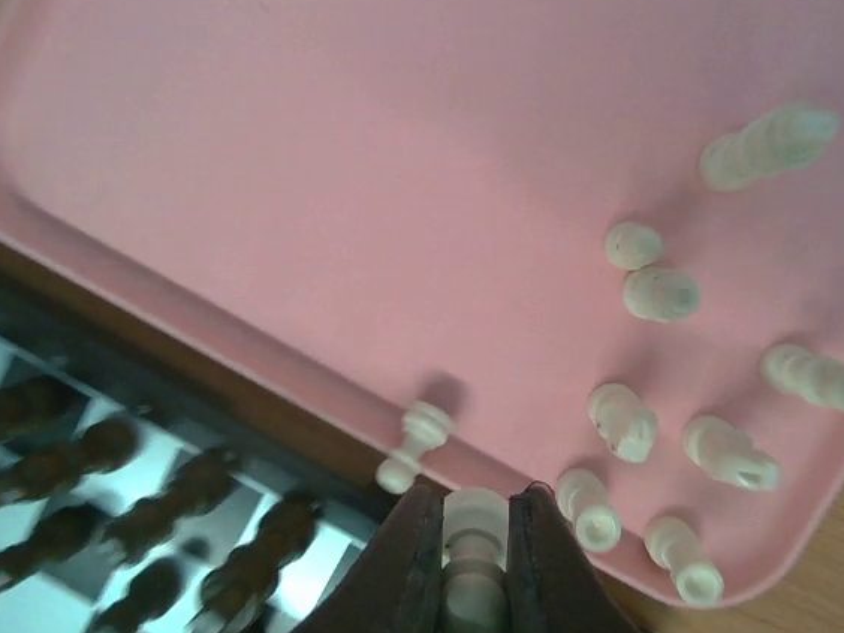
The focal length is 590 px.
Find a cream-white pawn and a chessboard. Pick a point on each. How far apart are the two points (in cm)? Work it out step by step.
Cream-white pawn: pixel (428, 425), depth ~ 18.3 cm
Chessboard: pixel (45, 615), depth ~ 19.4 cm
Difference in the image plane ~ 14.5 cm
Depth difference = 19.4 - 18.3 = 1.1 cm
Distance = sqrt(difference in the image plane**2 + depth difference**2) = sqrt(14.5**2 + 1.1**2) = 14.5 cm
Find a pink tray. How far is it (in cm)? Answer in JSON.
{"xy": [350, 169], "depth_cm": 19.5}
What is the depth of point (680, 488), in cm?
19.8
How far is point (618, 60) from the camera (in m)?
0.189
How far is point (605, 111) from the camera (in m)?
0.190
